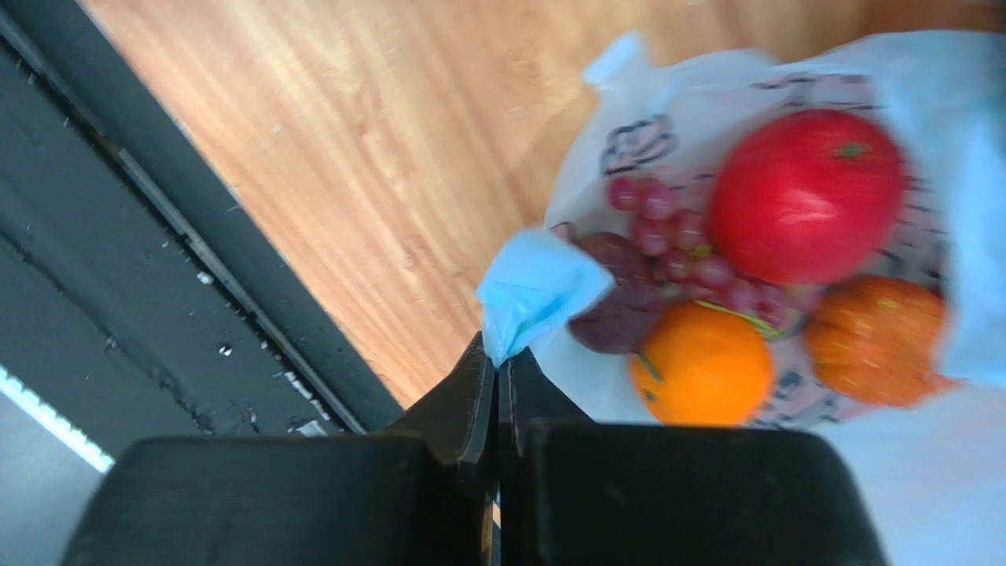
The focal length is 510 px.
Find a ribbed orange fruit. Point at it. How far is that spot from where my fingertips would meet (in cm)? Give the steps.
Where the fingertips would meet: pixel (494, 339), depth ≈ 14.9 cm
Ribbed orange fruit: pixel (874, 339), depth ≈ 25.5 cm
Ahead = object depth - fingertip depth = 25.5 - 14.9 = 10.6 cm
Right of the fingertips ≈ 19.3 cm
Down from the fingertips ≈ 1.3 cm
Distance = √(ahead² + right² + down²) = √(10.6² + 19.3² + 1.3²) = 22.1 cm
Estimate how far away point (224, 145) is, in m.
0.249
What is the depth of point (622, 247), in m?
0.255
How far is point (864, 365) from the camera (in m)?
0.260
